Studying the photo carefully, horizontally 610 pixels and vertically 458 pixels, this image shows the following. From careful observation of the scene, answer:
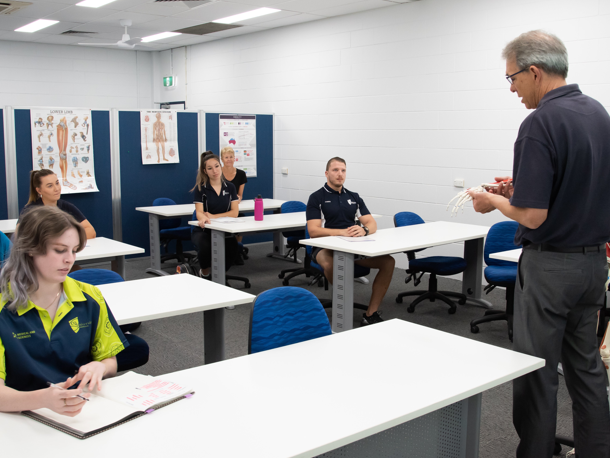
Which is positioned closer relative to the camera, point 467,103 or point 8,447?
point 8,447

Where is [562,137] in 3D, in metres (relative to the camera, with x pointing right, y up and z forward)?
(0.82, 0.29, 1.94)

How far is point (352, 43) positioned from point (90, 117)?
2908 mm

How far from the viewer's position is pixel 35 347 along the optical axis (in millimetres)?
1811

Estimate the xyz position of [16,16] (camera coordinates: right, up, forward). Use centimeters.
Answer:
(-329, 242, 709)

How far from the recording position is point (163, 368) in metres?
3.76

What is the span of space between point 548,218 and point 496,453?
1.28 meters

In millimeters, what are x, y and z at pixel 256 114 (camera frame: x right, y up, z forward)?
(-607, 1451, 7808)

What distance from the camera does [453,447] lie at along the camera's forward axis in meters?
2.12

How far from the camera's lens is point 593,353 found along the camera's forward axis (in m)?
2.13

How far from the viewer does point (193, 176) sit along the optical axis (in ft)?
24.0

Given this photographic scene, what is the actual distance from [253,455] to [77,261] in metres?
2.98

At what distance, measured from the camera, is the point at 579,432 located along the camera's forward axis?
221 cm

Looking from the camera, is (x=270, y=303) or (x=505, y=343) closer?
(x=270, y=303)

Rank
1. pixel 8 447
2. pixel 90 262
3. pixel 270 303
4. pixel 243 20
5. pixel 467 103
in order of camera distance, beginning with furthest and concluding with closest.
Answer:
1. pixel 243 20
2. pixel 467 103
3. pixel 90 262
4. pixel 270 303
5. pixel 8 447

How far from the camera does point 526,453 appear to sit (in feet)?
6.94

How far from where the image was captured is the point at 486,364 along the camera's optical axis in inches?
78.2

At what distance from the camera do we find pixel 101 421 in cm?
154

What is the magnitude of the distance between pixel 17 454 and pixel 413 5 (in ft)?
18.8

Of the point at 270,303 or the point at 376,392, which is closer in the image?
the point at 376,392

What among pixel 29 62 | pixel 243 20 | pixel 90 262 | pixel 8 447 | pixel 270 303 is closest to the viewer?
pixel 8 447

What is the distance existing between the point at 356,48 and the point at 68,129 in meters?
3.16

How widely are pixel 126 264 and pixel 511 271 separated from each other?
13.7ft
